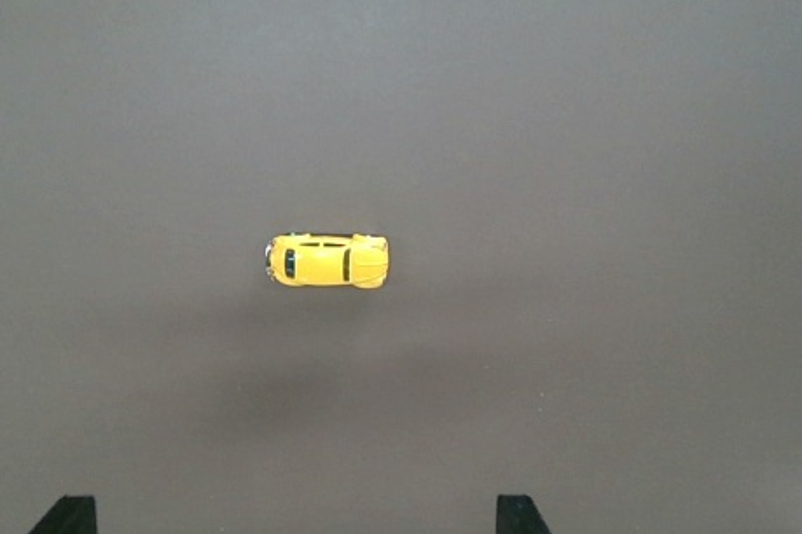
Quick one: fingertip distance to the car? (in millimeters) Tell me briefly.
The car is 432 mm away.
